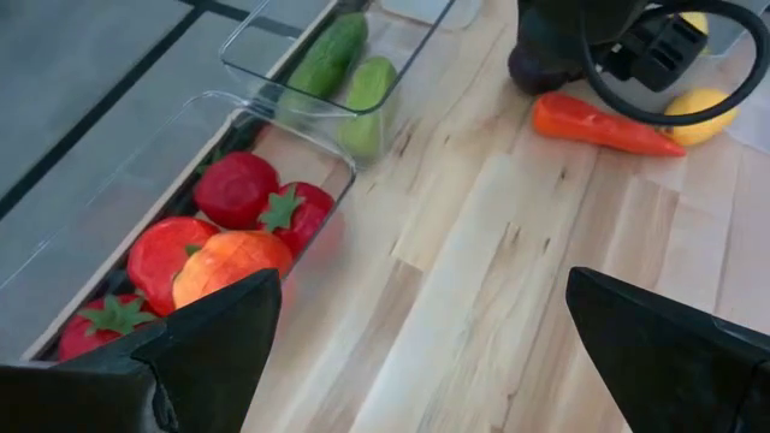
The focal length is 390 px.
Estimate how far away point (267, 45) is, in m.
0.379
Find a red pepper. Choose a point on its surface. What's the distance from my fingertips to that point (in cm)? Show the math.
Where the fingertips would meet: at (424, 288), depth ≈ 11.0 cm
Red pepper: at (566, 119), depth ≈ 36.7 cm
Forward = object depth − fingertip depth = 36.7 − 11.0 = 25.7 cm
Right of the fingertips ≈ 15.8 cm
Down from the fingertips ≈ -11.5 cm
Straight-line distance = √(forward² + right² + down²) = √(25.7² + 15.8² + (-11.5)²) = 32.3 cm
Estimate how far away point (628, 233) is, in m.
0.346
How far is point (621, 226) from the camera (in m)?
0.349
